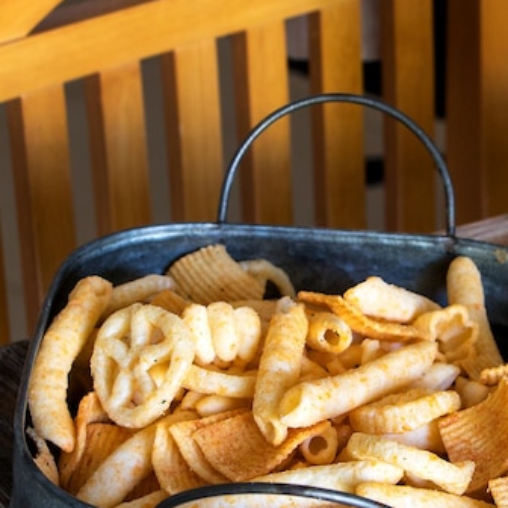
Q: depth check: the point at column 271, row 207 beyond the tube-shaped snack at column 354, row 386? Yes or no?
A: Yes
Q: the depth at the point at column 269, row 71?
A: 95.4 centimetres
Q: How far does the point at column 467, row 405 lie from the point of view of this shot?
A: 68.0 centimetres
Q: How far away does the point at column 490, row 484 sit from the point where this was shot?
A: 63.1 centimetres
